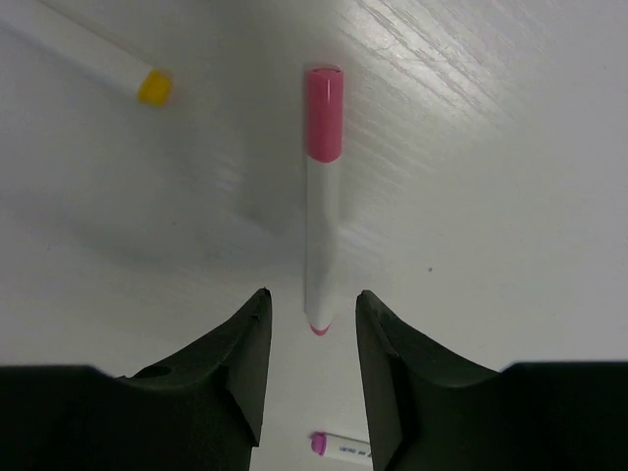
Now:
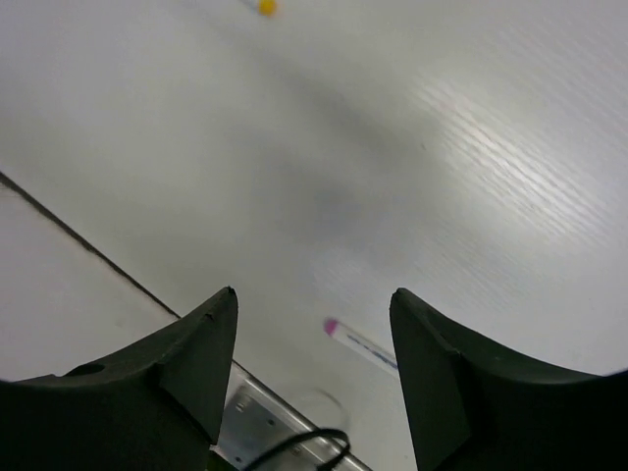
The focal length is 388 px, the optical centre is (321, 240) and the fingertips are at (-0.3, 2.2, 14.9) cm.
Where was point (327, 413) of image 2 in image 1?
out of view
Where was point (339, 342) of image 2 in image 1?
[331, 459]
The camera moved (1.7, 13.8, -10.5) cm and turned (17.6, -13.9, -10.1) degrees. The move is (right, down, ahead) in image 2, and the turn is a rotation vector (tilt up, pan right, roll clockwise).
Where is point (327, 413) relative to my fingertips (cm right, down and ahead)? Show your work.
Same point in image 1: out of view, so can't triangulate
Depth ≈ 32.9 cm
Right of the camera = (x - centre x) × depth / focal length = (327 - 321) × 32.9 / 388 = 0.5 cm
Down from the camera = (y - centre y) × depth / focal length = (413 - 240) × 32.9 / 388 = 14.7 cm
Offset = (right, down, depth) - fingertips = (0.5, 14.7, 32.9) - (-0.3, 2.2, 14.9) = (0.8, 12.5, 18.0) cm
Between the fingers? no
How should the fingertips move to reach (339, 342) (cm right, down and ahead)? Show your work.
Same point in image 1: (331, 459)
Lens distortion: small
With the camera's turn undone = (331, 459) rotated by (-17.6, 13.9, 10.1) degrees = (380, 674)
Parallax in y = 674 - 342 = 332 px
Pixels from centre = 674 - 240 = 434 px
Depth = (focal length × move down - pixels from centre × move ahead) / parallax = (388 × 13.8 - 434 × (-10.5)) / 332 = (5354.4 - (-4557)) / 332 = 9911.4 / 332 = 29.9 cm
Right of the camera = (x - centre x) × depth / focal length = (339 - 321) × 29.9 / 388 = 1.4 cm
Down from the camera = (y - centre y) × depth / focal length = (342 - 240) × 29.9 / 388 = 7.9 cm
Offset = (right, down, depth) - fingertips = (1.4, 7.9, 29.9) - (-0.3, 2.2, 14.9) = (1.7, 5.7, 15.0) cm
Between the fingers? no
